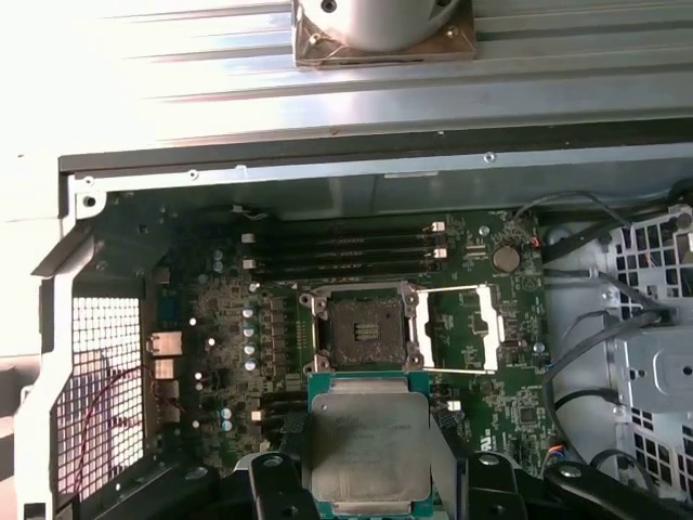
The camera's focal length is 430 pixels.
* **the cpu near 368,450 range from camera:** 15.6 cm
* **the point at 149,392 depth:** 31.3 cm
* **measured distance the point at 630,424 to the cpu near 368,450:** 29.0 cm
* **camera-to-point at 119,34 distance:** 39.0 cm
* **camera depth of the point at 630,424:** 33.7 cm
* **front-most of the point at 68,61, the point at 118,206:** The point at 118,206
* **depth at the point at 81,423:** 23.2 cm
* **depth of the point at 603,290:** 35.2 cm
